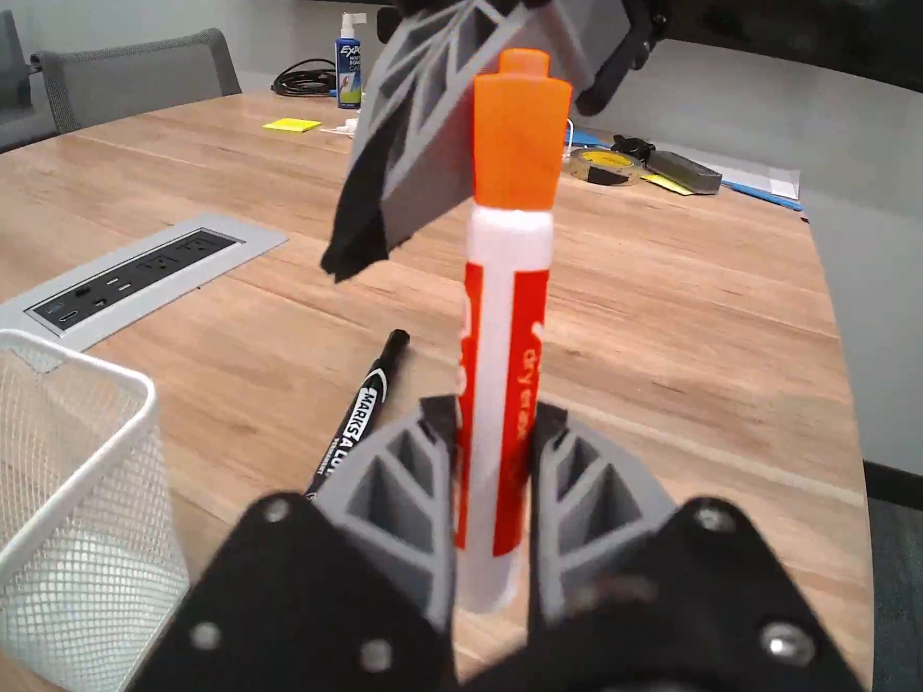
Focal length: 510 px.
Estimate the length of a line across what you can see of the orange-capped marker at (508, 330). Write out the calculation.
Physical span ≈ 1.6 cm
Edges: (463, 328), (542, 332)
Apparent span = √((542 - 463)² + (332 - 328)²) = 79 px
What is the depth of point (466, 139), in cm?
10.3
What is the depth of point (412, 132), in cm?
10.0
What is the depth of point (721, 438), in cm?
31.4
